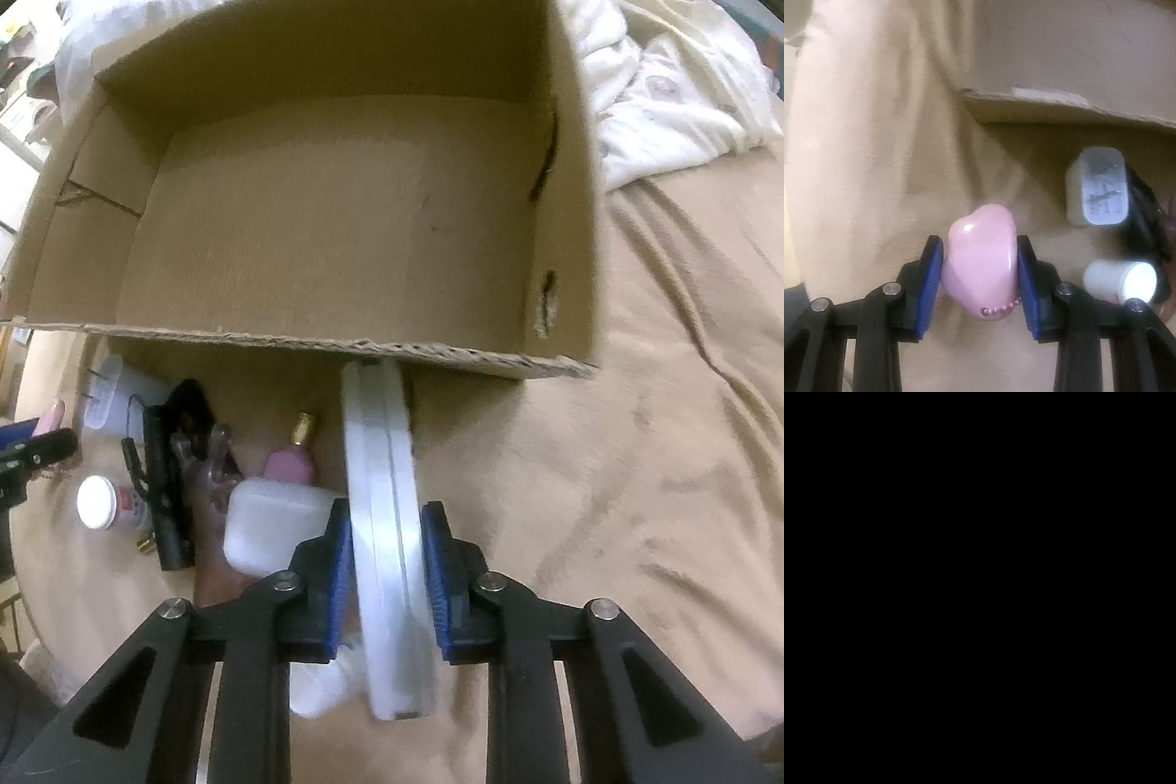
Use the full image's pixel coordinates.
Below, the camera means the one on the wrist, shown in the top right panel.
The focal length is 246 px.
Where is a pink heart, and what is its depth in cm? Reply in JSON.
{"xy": [981, 261], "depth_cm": 9.5}
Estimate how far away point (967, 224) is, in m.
0.10
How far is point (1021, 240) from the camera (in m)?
0.11
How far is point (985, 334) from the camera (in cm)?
14.0
